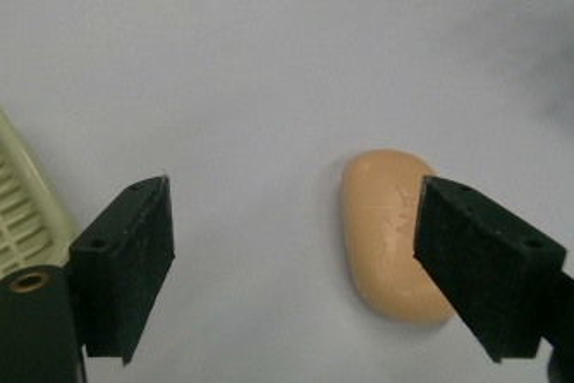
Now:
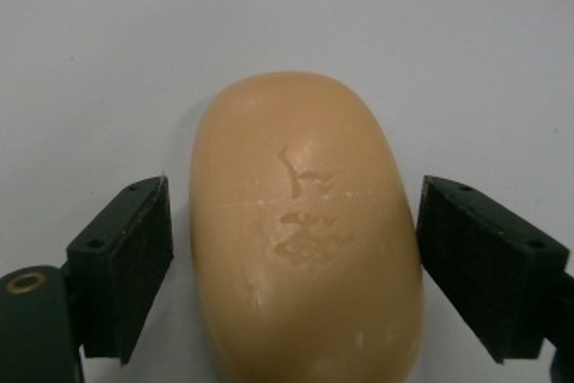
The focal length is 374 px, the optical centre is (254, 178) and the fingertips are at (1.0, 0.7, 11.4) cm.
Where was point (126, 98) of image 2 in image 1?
[290, 154]
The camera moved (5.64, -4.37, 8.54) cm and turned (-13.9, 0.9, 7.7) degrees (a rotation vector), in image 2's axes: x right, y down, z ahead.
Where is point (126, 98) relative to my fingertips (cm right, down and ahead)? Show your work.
Match in image 1: (290, 154)
Lens distortion: small
Without the rotation = (290, 154) rotated by (13.9, -0.9, -7.7) degrees = (276, 55)
Parallax in x = 276 - 126 = 150 px
Pixels from centre = 276 - 254 = 22 px
Depth = (focal length * move right - pixels from centre * move ahead) / parallax = (374 * 5.64 - 22 * 8.54) / 150 = (2109.36 - 187.88) / 150 = 1921.48 / 150 = 12.8 cm
Right of the camera = (x - centre x) * depth / focal length = (126 - 254) * 12.8 / 374 = -4.4 cm
Down from the camera = (y - centre y) * depth / focal length = (98 - 178) * 12.8 / 374 = -2.7 cm
Offset = (right, down, depth) - fingertips = (-4.4, -2.7, 12.8) - (1.0, 0.7, 11.4) = (-5.4, -3.4, 1.4) cm
Between the fingers? no
